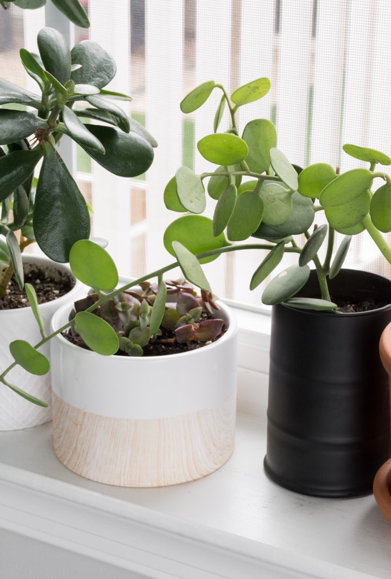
As for the wooden base of pot at (143, 445) and the thick succulent leaf at (58, 209), the farther away is the wooden base of pot.
The depth of the round green leaf at (194, 236) is 733 mm.
From the viewpoint of this photo, the white ceramic pot at (144, 411) is 776 mm away.
